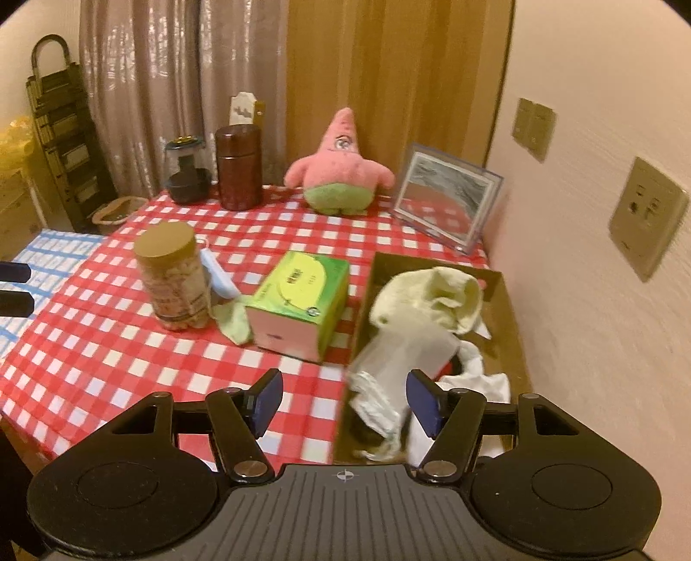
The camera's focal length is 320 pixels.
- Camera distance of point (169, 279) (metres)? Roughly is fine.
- 0.39 metres
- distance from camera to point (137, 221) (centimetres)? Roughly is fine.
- 68 centimetres
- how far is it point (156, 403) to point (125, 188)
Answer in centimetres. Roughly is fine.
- 255 centimetres
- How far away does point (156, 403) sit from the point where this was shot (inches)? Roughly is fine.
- 3 inches
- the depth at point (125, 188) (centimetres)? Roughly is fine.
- 190 centimetres
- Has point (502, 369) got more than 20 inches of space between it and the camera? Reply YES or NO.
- NO
